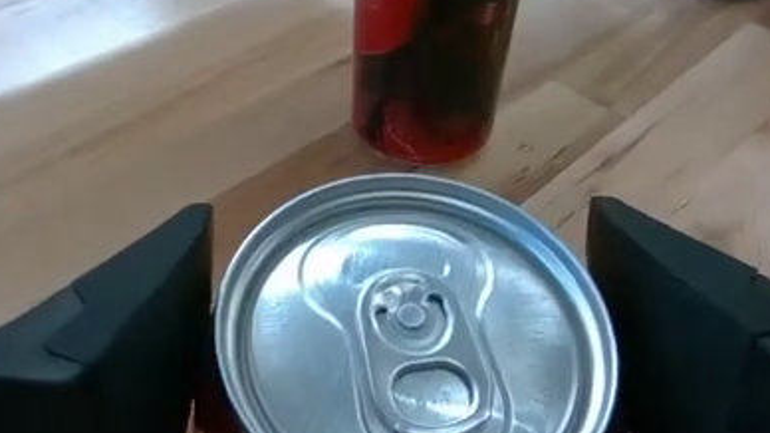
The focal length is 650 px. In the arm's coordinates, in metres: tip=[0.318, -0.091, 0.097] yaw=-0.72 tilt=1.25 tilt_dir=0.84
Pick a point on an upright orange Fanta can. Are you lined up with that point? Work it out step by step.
Upright orange Fanta can: at (419, 340)
Spot straight below the gripper: (384, 238)
Gap right in the picture ≈ 0.002 m
Gap up in the picture ≈ -0.025 m
Picture right, in the arm's axes = (cos(yaw), sin(yaw)) = (cos(-0.72), sin(-0.72)) = (0.752, -0.659)
Picture up, in the arm's axes = (-sin(yaw), cos(yaw)) = (0.659, 0.752)
Move = gap right * picture right + gap up * picture up = 0.002 * (0.752, -0.659) + (-0.025) * (0.659, 0.752) = (-0.015, -0.020) m
Target = tip + move = (0.318, -0.091) + (-0.015, -0.020) = (0.303, -0.111) m
Distance to move = sqrt((-0.015)^2 + (-0.020)^2) = 0.025 m
Lined up (within 0.02 m)? 0.025 >= 0.02, so no
